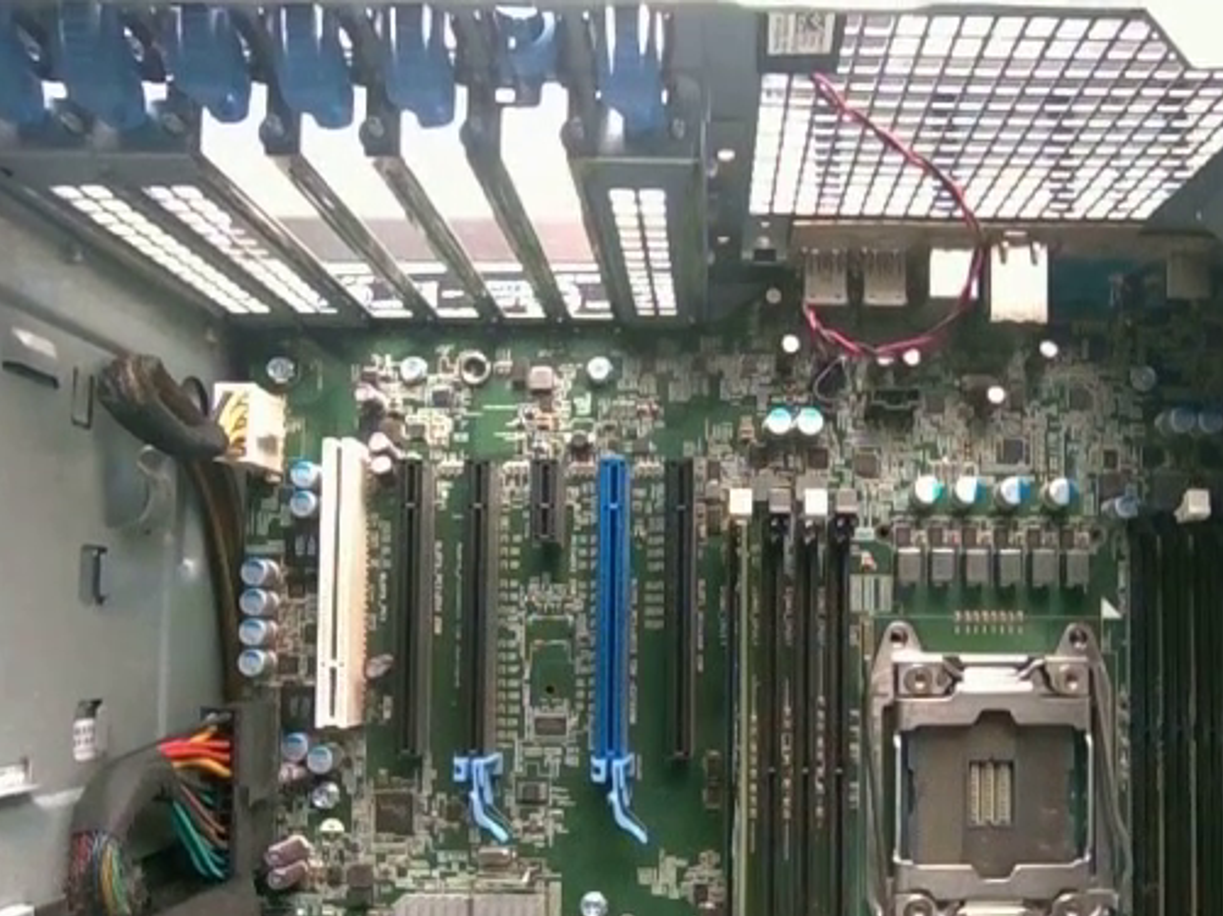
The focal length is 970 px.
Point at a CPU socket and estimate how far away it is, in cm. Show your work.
Location: (992, 795)
Edge pixels: (870, 792), (1111, 792)
Size in the image = 1111 - 870 = 241 px
True size ≈ 7.5 cm
Distance = focal length × true size / size in the image = 970 × 7.5 / 241 = 30.2 cm
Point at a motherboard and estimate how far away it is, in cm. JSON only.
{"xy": [665, 646], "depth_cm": 29.8}
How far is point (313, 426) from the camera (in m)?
0.302
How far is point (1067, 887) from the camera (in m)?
0.291
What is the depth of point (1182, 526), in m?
0.296
